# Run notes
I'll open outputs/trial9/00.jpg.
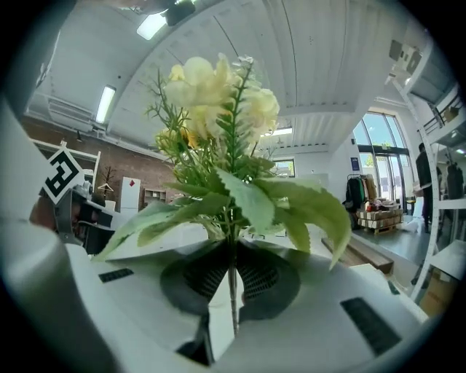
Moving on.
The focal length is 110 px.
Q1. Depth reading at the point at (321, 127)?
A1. The point at (321, 127) sits about 2.15 m away.

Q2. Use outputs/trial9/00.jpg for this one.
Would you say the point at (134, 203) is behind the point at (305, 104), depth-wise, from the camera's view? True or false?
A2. true

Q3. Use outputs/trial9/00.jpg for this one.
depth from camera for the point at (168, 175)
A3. It's 4.07 m away.

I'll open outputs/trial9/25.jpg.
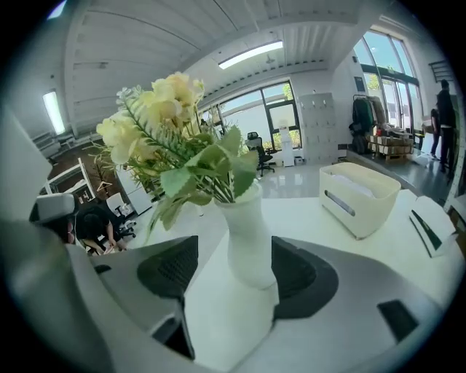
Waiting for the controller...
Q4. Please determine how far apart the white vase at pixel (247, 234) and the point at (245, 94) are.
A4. Around 4.27 m.

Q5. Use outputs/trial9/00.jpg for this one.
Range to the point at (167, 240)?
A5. Roughly 2.28 m.

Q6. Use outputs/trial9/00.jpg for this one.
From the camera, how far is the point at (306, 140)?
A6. Maybe 2.91 m.

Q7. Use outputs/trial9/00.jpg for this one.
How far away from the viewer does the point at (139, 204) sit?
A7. Its depth is about 3.04 m.

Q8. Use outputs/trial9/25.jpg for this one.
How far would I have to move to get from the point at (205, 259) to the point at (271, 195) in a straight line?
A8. I get 1.45 m.

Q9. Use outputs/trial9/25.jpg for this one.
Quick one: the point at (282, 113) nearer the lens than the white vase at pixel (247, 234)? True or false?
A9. false

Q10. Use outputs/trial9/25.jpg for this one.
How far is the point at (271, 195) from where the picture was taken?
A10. Approximately 1.89 m.

